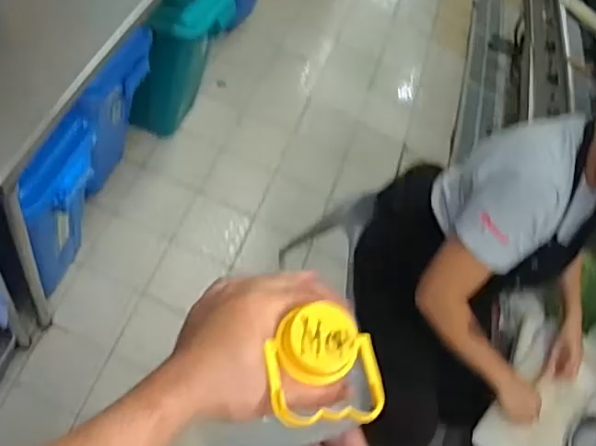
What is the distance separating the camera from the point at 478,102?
9.449 feet

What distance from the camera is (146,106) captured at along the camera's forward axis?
1797 mm

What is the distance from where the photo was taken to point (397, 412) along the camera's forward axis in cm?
144.4

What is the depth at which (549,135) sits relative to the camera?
90.6 centimetres

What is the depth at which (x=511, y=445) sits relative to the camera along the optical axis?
109.1cm

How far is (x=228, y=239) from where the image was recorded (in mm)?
1940

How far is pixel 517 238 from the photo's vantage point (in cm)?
90.0

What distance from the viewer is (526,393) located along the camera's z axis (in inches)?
40.56

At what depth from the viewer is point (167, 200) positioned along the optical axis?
192.4 cm
